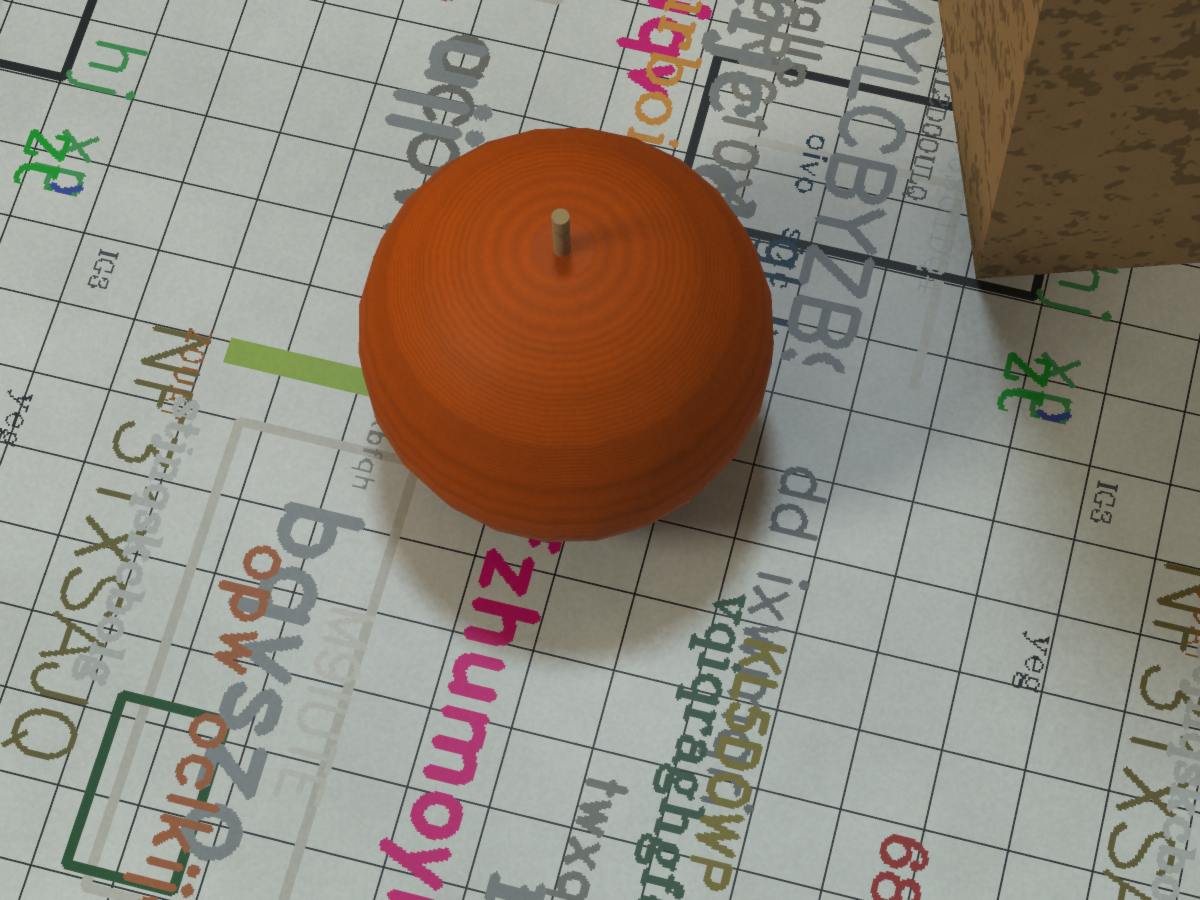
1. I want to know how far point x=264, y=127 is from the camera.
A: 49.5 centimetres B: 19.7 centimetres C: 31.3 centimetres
A: 49.5 centimetres
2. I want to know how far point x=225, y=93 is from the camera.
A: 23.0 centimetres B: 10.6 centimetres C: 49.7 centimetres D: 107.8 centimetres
C: 49.7 centimetres
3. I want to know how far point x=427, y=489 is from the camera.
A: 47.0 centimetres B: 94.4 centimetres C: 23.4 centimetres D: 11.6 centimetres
A: 47.0 centimetres
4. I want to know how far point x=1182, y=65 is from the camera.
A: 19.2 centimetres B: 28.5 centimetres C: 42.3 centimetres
C: 42.3 centimetres
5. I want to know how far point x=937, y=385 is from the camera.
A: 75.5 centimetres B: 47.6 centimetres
B: 47.6 centimetres
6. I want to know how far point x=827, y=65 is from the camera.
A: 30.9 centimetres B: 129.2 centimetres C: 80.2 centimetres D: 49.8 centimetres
D: 49.8 centimetres
